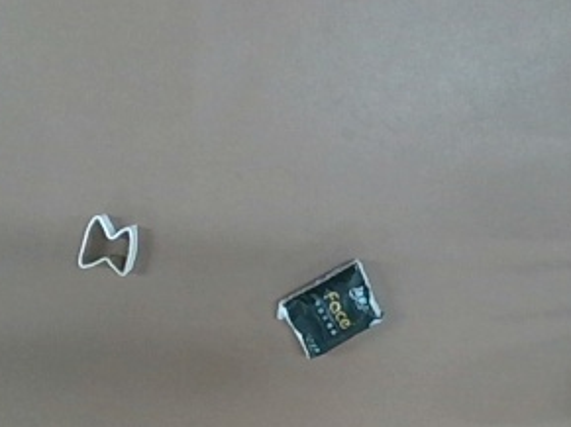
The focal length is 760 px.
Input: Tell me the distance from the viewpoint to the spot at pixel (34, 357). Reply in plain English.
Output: Judging by eye, the spot at pixel (34, 357) is 25.8 inches from the camera.
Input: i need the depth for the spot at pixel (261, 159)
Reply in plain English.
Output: Measured from the camera, the spot at pixel (261, 159) is 24.7 inches away.
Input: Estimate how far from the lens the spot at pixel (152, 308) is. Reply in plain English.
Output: The camera sees the spot at pixel (152, 308) at a depth of 25.4 inches.
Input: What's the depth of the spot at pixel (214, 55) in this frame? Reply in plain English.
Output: The depth of the spot at pixel (214, 55) is 24.4 inches.
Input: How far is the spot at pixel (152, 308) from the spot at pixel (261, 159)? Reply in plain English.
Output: The estimated distance from the spot at pixel (261, 159) to the spot at pixel (152, 308) is 6.2 inches.
